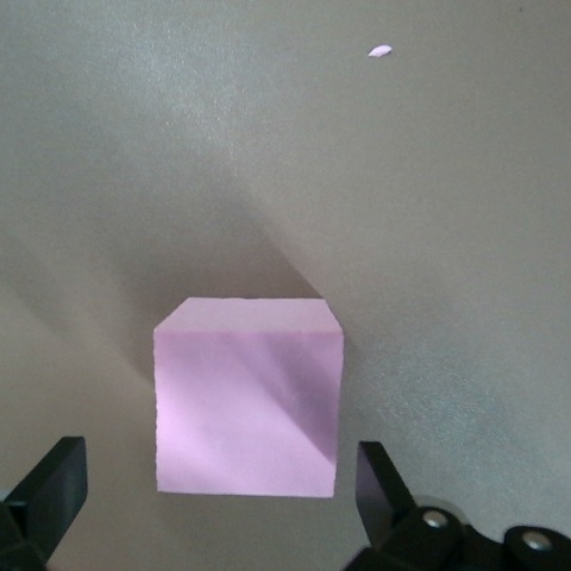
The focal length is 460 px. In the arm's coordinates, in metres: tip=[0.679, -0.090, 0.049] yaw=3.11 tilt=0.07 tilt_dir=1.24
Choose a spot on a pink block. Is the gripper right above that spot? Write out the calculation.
Pink block: at (249, 369)
Going straight down, the gripper lands at: (222, 464)
Error right in the image ≈ 0.010 m
Error up in the image ≈ 0.037 m
Image right, in the arm's axes = (cos(yaw), sin(yaw)) = (cos(3.11), sin(3.11)) = (-1.000, 0.032)
Image up, in the arm's axes = (-sin(yaw), cos(yaw)) = (-0.032, -1.000)
Move = error right × image right + error up × image up = 0.010 × (-1.000, 0.032) + 0.037 × (-0.032, -1.000) = (-0.011, -0.037) m
Target = tip + move = (0.679, -0.090) + (-0.011, -0.037) = (0.668, -0.127) m
Distance to move = √((-0.011)² + (-0.037)²) = 0.039 m
Lined up (within 0.02 m)? 0.039 ≥ 0.02, so no
